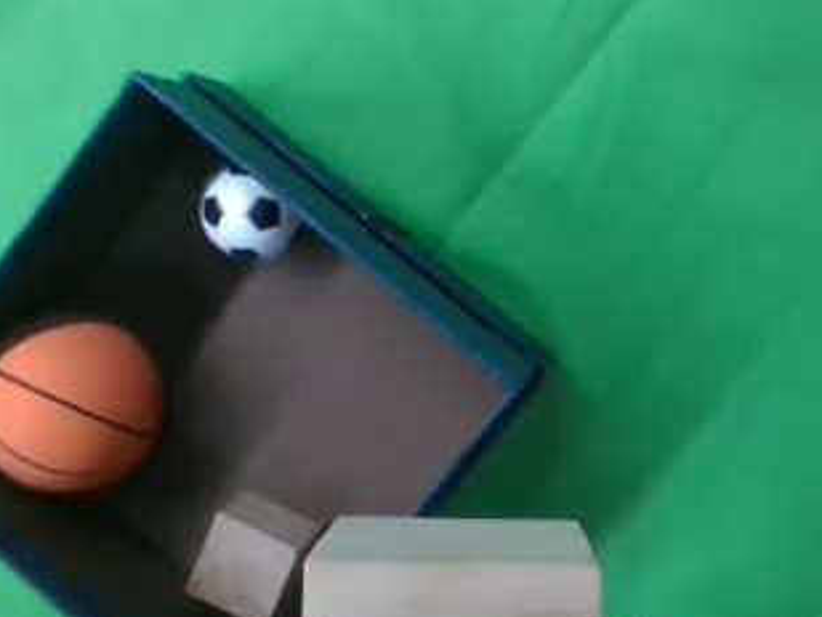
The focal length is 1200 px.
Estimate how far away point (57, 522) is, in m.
0.403
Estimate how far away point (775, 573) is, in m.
0.409
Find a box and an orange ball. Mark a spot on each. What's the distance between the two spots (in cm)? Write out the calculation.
Box: at (349, 370), depth ~ 41.9 cm
Orange ball: at (67, 405), depth ~ 37.6 cm
Offset in the image plane ~ 8.4 cm
Depth offset = 41.9 - 37.6 = 4.3 cm
Straight-line distance = sqrt(offset in the image plane**2 + depth offset**2) = sqrt(8.4**2 + 4.3**2) = 9.4 cm
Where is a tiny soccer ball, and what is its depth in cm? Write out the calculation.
Pixel: (251, 222)
Edge pixels: (209, 184), (279, 253)
Size in the image = sqrt((279 - 209)**2 + (253 - 184)**2) = 98 px
Real size ~ 3.1 cm
Depth = focal length * real size / size in the image = 1200 * 3.1 / 98 = 38.0 cm
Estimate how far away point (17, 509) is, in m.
0.394
